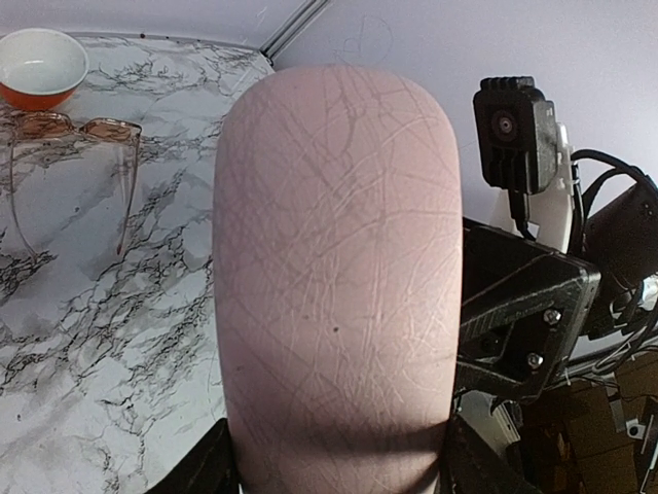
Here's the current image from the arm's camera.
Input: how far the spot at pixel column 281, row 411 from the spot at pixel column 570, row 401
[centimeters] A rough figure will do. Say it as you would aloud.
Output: Three hundred thirty-two centimetres
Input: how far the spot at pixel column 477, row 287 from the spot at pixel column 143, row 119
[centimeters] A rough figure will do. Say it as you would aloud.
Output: Forty-four centimetres
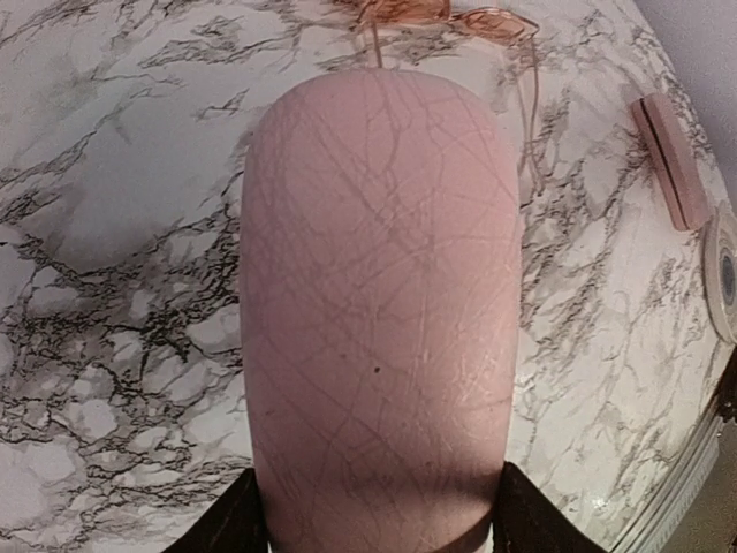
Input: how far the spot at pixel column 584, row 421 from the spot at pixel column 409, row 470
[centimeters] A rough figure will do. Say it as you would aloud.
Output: Twenty-seven centimetres
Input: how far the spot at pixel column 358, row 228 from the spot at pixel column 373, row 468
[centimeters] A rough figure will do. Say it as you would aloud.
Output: Five centimetres
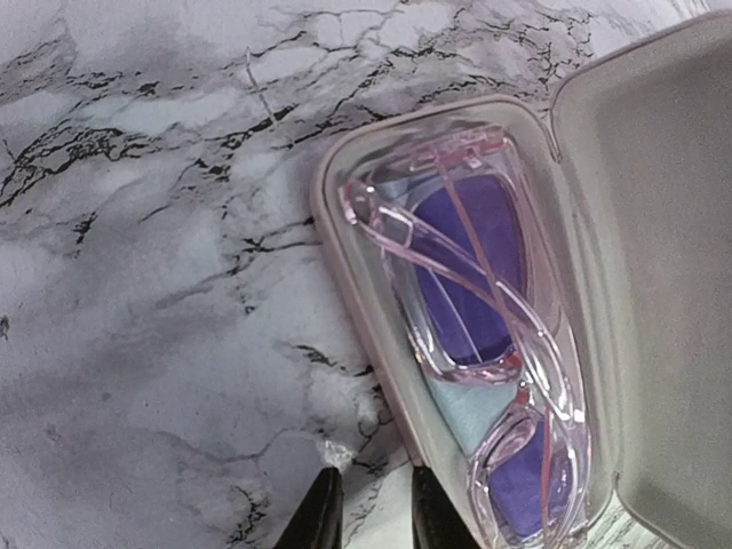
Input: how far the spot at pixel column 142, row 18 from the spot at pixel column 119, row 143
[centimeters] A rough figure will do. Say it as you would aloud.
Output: Four centimetres
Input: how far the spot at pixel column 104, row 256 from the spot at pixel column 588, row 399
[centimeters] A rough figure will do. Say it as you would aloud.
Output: Sixteen centimetres
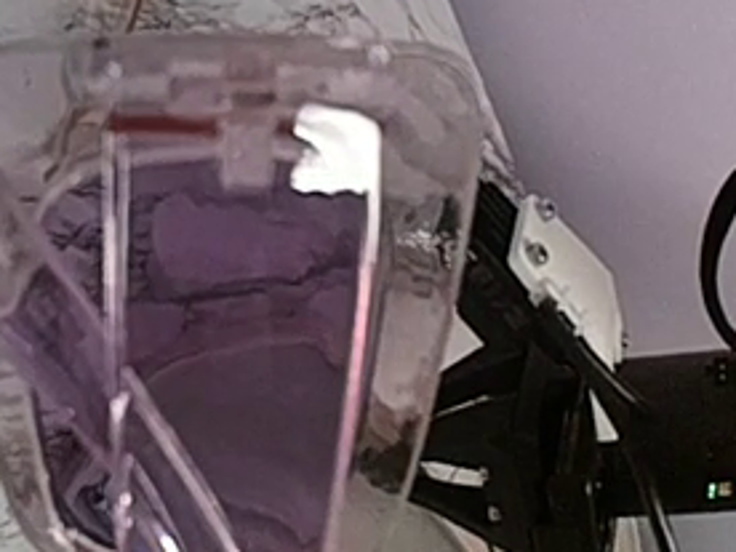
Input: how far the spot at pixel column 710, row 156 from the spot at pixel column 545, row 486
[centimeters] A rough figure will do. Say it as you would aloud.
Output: Fifty-four centimetres
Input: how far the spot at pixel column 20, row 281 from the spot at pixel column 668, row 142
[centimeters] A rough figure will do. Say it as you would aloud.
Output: Seventy-six centimetres
